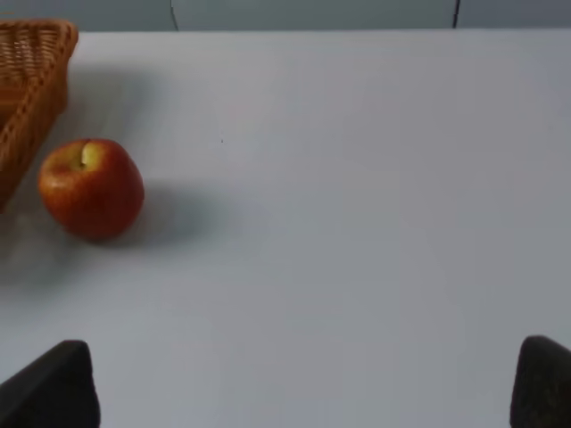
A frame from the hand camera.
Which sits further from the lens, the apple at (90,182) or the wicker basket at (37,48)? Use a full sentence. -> Between the apple at (90,182) and the wicker basket at (37,48), the one that lies farther from the camera is the wicker basket.
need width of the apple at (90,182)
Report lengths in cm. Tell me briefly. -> The true width of the apple at (90,182) is 7.4 cm.
